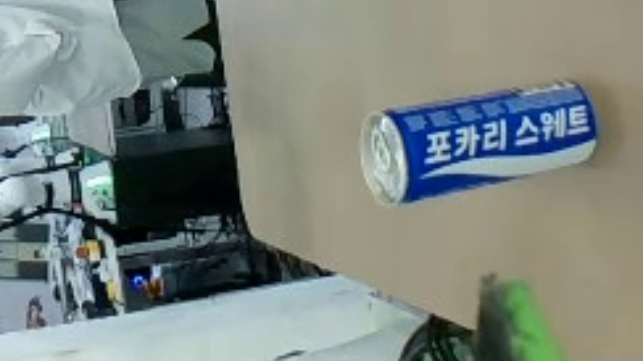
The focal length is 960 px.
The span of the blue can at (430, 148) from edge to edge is 4.6 cm.
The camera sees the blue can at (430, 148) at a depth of 49.5 cm.
